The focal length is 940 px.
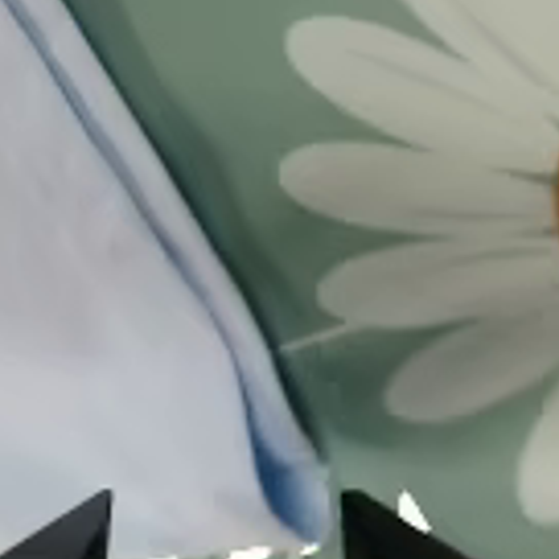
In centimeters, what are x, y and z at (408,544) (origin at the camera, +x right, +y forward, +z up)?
(2.2, 16.3, -4.6)

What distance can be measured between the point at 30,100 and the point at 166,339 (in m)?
0.053

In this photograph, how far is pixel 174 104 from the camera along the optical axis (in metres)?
0.162

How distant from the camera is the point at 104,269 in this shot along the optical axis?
0.185 meters

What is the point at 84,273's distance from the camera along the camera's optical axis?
0.614 feet

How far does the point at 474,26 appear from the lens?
0.451 ft

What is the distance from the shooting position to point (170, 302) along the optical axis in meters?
0.183

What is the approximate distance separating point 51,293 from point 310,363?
5.7cm

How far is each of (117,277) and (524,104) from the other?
8.4 centimetres

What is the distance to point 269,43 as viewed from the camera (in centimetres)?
15.0

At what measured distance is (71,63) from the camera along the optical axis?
164mm

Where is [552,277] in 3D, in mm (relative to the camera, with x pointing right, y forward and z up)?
(43, 151, 0)

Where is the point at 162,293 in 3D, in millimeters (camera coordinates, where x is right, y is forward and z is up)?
(-23, 182, -3)

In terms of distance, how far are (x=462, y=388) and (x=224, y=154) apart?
0.193ft

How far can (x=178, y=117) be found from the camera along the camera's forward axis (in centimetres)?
16.3

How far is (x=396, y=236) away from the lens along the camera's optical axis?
158mm

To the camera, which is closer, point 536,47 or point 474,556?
point 536,47

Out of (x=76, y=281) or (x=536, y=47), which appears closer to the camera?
(x=536, y=47)

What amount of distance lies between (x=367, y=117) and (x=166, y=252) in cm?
4.9

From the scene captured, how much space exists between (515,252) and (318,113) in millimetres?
38
